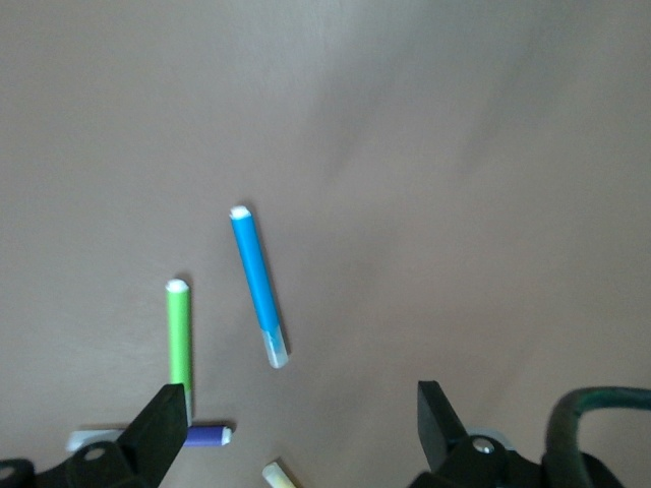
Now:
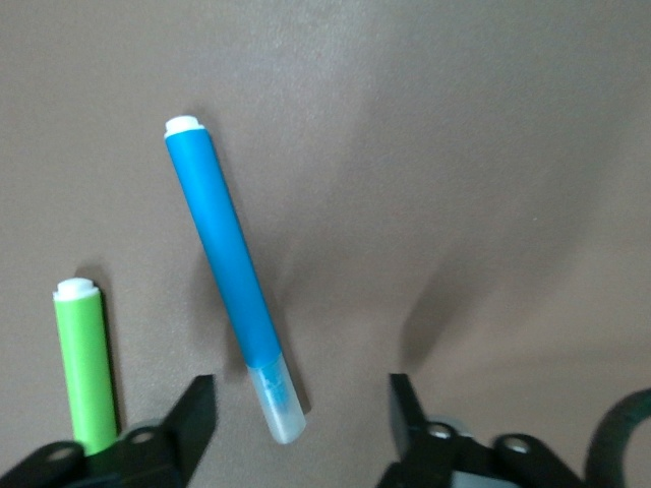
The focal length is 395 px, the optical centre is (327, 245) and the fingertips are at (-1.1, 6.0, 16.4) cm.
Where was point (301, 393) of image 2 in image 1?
[287, 345]
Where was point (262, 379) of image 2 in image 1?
[268, 335]
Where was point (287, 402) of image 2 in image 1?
[279, 348]
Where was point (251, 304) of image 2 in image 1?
[266, 300]
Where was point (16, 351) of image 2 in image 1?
[141, 312]
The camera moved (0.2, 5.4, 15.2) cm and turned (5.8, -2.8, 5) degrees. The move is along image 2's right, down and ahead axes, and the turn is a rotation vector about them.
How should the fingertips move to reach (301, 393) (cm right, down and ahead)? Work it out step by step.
In image 1: (287, 345)
Lens distortion: small
Corrected for the turn = (287, 345) rotated by (-5.8, 2.8, -5) degrees = (316, 391)
Parallax in x = 316 - 301 = 15 px
Pixels from centre = 316 - 327 = -11 px
Depth = (focal length * move right - pixels from centre * move ahead) / parallax = (395 * 0.2 - (-11) * 15.2) / 15 = (79 - (-167.2)) / 15 = 246.2 / 15 = 16.4 cm
Right of the camera = (x - centre x) * depth / focal length = (301 - 327) * 16.4 / 395 = -1.1 cm
Down from the camera = (y - centre y) * depth / focal length = (393 - 245) * 16.4 / 395 = 6.1 cm
Offset = (right, down, depth) - fingertips = (-1.1, 6.1, 16.4) - (-1.1, 6.0, 16.4) = (0.0, 0.1, 0.0) cm
Is that point where the fingertips would close? yes
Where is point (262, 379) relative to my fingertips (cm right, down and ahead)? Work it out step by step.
In image 1: (268, 335)
Lens distortion: small
Corrected for the turn = (268, 335) rotated by (-5.8, 2.8, -5) degrees = (296, 382)
Parallax in x = 296 - 262 = 34 px
Pixels from centre = 296 - 327 = -31 px
Depth = (focal length * move right - pixels from centre * move ahead) / parallax = (395 * 0.2 - (-31) * 15.2) / 34 = (79 - (-471.2)) / 34 = 550.2 / 34 = 16.2 cm
Right of the camera = (x - centre x) * depth / focal length = (262 - 327) * 16.2 / 395 = -2.7 cm
Down from the camera = (y - centre y) * depth / focal length = (379 - 245) * 16.2 / 395 = 5.5 cm
Offset = (right, down, depth) - fingertips = (-2.7, 5.5, 16.2) - (-1.1, 6.0, 16.4) = (-1.6, -0.5, -0.2) cm
Is that point where the fingertips would close? yes
